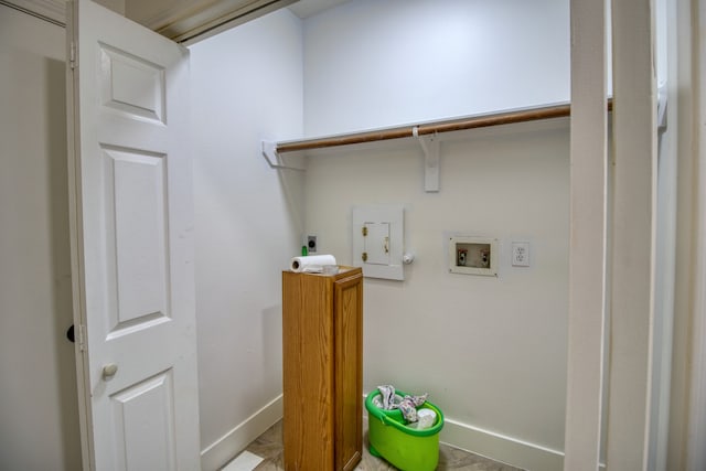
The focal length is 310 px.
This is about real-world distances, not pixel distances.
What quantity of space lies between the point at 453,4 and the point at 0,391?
266cm

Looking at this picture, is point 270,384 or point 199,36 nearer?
point 199,36

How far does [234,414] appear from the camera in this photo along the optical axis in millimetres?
1804

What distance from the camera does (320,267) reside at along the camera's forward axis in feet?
5.41

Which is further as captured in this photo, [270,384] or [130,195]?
[270,384]

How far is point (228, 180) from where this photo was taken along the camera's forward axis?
1771 millimetres

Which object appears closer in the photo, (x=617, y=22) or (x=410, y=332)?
(x=617, y=22)

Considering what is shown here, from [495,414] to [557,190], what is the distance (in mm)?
1284

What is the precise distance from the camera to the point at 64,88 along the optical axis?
113 cm

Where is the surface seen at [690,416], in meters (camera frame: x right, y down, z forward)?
(0.55, 0.30, 0.51)

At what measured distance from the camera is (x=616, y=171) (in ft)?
1.55

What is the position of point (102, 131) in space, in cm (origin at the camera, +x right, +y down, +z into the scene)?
(-79, -32, 97)

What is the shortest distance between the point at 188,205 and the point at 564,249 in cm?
179

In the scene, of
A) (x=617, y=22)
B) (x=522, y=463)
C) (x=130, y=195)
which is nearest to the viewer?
(x=617, y=22)

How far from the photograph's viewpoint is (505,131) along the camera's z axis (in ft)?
5.32

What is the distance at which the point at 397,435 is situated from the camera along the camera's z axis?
165 centimetres

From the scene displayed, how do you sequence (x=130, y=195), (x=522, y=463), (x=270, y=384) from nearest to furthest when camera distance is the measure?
(x=130, y=195)
(x=522, y=463)
(x=270, y=384)

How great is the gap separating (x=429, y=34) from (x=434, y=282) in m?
1.51

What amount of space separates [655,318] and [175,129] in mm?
1703

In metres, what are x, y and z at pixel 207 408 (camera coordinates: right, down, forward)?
(-0.77, 0.92, 1.65)

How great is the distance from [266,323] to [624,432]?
6.15ft

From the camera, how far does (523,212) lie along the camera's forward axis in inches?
65.9

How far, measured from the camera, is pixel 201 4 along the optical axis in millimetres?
1037
